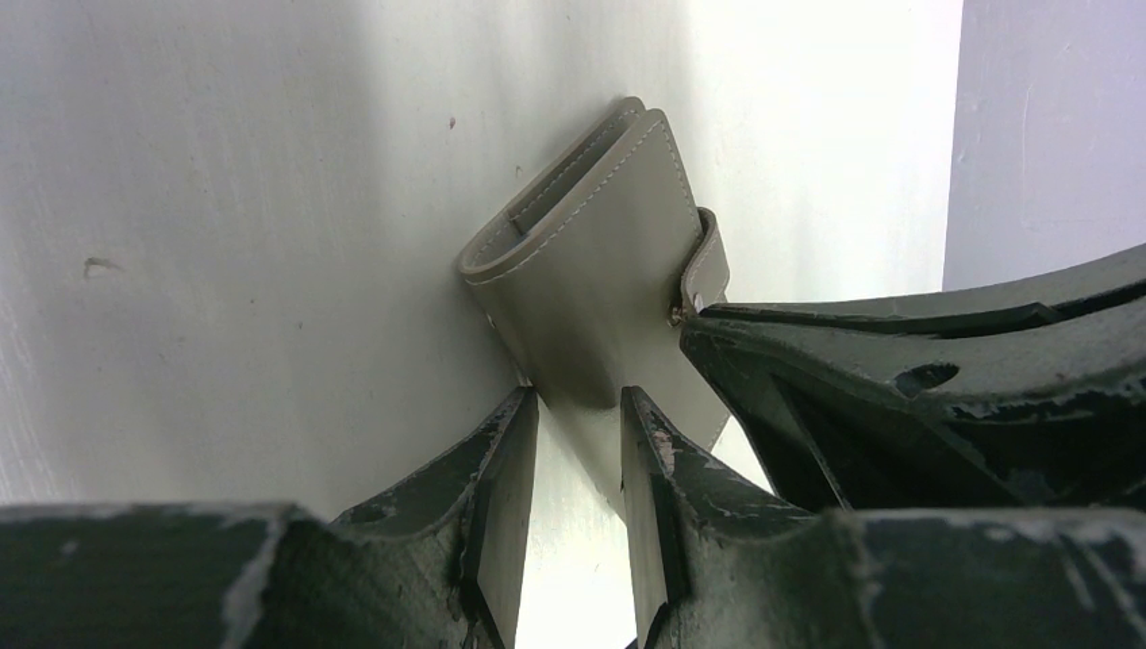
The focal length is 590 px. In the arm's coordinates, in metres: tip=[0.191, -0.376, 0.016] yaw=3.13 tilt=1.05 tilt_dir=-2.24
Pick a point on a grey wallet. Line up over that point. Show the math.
Grey wallet: at (595, 264)
Spot straight below the gripper: (574, 399)
Gap right in the picture ≈ -0.001 m
Gap up in the picture ≈ 0.034 m
Picture right, in the arm's axes = (cos(yaw), sin(yaw)) = (cos(3.13), sin(3.13)) = (-1.000, 0.012)
Picture up, in the arm's axes = (-sin(yaw), cos(yaw)) = (-0.012, -1.000)
Move = gap right · picture right + gap up · picture up = -0.001 · (-1.000, 0.012) + 0.034 · (-0.012, -1.000) = (0.001, -0.034) m
Target = tip + move = (0.191, -0.376) + (0.001, -0.034) = (0.192, -0.410) m
Distance to move = √(0.001² + (-0.034)²) = 0.034 m
Lined up before moving (within 0.02 m)? 0.034 ≥ 0.02, so no
